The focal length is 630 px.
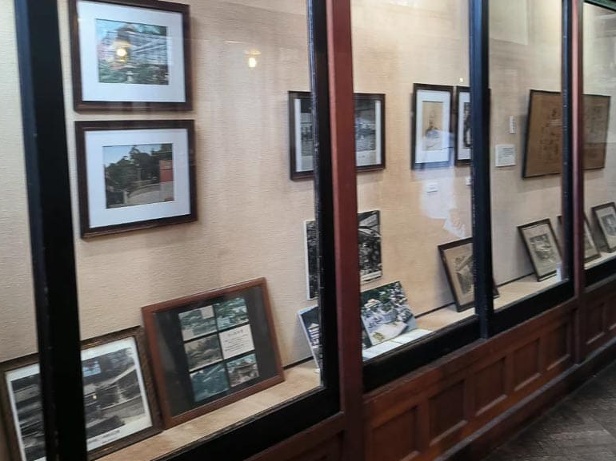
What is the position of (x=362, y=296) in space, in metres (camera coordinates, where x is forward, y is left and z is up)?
(2.94, -0.26, -0.30)

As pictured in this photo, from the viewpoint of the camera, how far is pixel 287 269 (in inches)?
103

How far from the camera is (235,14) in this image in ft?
7.83

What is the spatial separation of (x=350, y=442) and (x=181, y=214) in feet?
3.48

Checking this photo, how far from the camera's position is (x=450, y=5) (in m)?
3.07

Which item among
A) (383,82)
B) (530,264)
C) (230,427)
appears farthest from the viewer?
(530,264)

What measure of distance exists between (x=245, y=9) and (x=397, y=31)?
103 cm

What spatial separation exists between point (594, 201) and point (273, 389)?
9.97 feet

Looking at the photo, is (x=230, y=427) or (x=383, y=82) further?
(x=383, y=82)

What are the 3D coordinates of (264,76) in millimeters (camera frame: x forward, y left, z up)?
(2450, 168, 601)

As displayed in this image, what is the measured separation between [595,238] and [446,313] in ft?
5.85

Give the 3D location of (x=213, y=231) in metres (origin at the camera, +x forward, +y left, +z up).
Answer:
(2.42, 0.35, 0.00)

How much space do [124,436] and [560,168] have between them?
2939 mm

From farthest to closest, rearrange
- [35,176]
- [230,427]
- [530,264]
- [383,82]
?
[530,264] → [383,82] → [230,427] → [35,176]

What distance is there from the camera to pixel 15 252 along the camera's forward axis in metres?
2.01

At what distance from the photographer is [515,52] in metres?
3.52

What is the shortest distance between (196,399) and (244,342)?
30 centimetres

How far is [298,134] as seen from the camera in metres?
2.46

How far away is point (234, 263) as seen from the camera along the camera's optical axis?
249 cm

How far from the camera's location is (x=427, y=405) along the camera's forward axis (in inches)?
112

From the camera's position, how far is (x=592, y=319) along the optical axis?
13.5 ft

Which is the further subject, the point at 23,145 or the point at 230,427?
the point at 230,427

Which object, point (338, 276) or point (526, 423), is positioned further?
point (526, 423)
